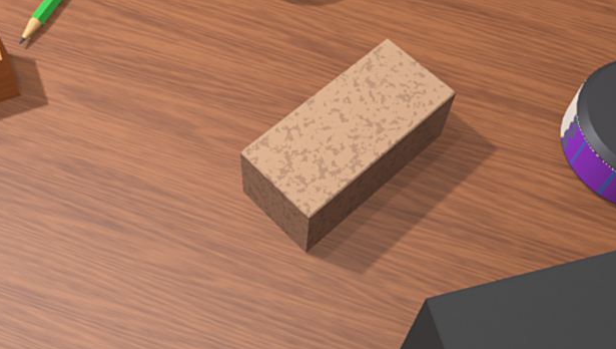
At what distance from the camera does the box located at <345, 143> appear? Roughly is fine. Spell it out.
thirty-seven centimetres
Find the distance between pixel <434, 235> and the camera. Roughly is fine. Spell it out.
forty centimetres
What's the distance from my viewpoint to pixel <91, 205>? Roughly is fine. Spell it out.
forty centimetres
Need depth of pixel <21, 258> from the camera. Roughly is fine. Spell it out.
thirty-eight centimetres
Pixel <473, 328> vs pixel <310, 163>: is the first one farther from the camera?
no
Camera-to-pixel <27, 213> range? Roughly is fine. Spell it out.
forty centimetres
